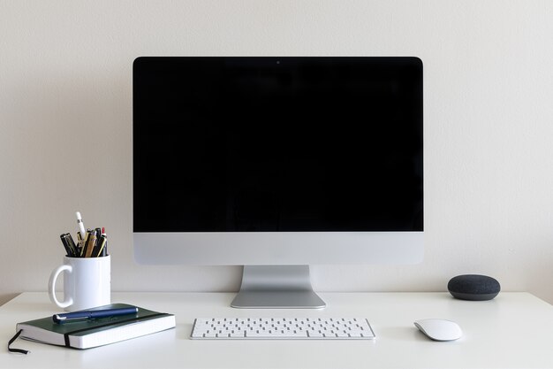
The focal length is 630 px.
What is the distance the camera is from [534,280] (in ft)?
5.28

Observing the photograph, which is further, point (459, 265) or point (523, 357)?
point (459, 265)

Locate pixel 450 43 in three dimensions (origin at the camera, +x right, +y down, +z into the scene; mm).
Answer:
(440, -354, 1583)

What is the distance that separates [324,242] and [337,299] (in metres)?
0.18

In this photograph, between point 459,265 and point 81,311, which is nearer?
point 81,311

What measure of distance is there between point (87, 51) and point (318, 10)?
0.59 metres

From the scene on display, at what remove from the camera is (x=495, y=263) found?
5.25 feet

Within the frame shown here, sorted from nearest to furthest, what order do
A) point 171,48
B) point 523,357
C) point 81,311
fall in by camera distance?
point 523,357 → point 81,311 → point 171,48

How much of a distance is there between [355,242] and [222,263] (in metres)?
0.30

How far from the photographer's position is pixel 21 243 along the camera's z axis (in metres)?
1.58

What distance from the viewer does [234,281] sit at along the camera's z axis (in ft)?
5.20

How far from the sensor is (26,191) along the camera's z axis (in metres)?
1.58

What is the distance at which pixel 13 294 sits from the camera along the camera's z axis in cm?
159

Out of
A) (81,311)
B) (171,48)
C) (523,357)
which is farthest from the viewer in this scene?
(171,48)

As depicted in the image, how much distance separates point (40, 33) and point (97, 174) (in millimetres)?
380

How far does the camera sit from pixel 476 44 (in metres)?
1.59

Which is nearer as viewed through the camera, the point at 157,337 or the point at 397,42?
the point at 157,337

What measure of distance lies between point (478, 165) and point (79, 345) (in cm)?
105

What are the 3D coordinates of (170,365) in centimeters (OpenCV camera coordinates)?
(-17, 28, 97)

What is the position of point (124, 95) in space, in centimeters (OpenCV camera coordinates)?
(-38, -22, 158)

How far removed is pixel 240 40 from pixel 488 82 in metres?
0.63

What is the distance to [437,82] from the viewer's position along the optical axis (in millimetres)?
1583

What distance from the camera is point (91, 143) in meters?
1.58
